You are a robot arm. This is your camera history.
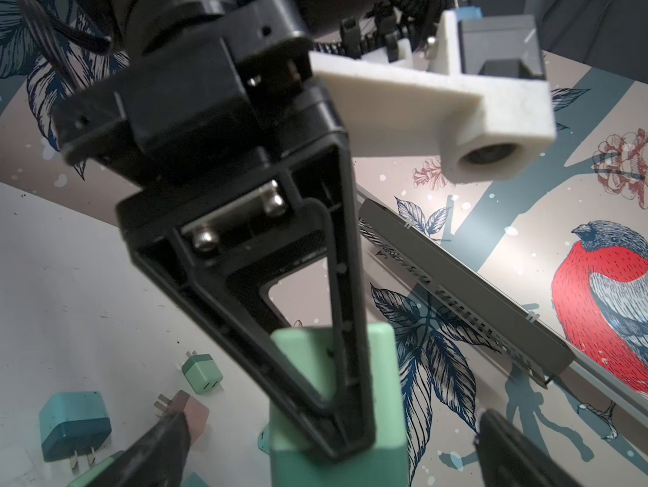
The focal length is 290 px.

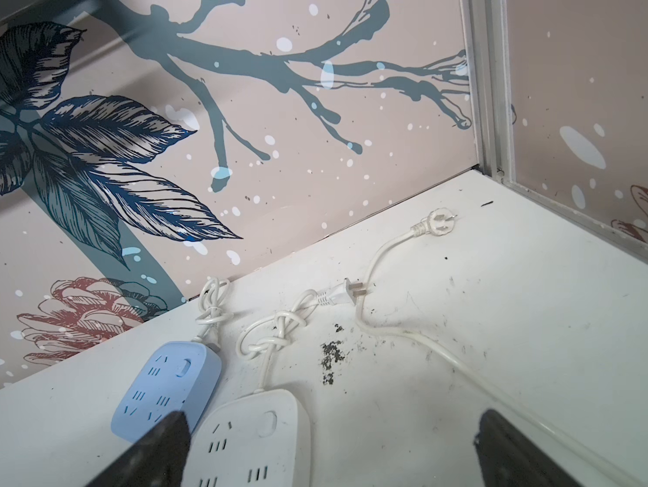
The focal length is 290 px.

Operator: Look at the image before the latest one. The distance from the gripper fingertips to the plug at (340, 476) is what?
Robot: Roughly 1.4 cm.
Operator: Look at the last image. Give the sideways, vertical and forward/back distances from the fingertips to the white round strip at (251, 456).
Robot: To get to the white round strip at (251, 456): 5.9 cm to the left, 13.5 cm down and 7.1 cm forward.
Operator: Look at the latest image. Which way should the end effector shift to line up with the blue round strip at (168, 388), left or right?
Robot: I'm going with left.
